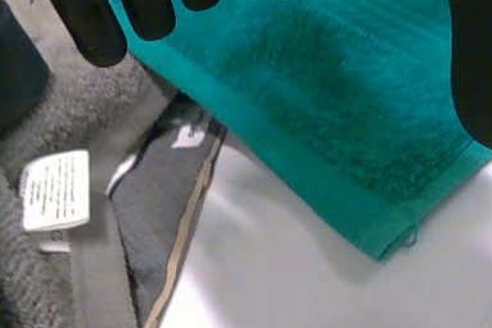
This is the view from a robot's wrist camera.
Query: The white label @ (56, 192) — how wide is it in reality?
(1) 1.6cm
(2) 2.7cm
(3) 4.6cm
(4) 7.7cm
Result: 2
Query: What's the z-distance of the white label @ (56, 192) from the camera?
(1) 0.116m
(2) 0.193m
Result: 2
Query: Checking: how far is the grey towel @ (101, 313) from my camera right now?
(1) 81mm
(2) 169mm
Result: 2
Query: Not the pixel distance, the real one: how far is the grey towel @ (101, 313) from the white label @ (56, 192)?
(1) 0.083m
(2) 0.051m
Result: 2
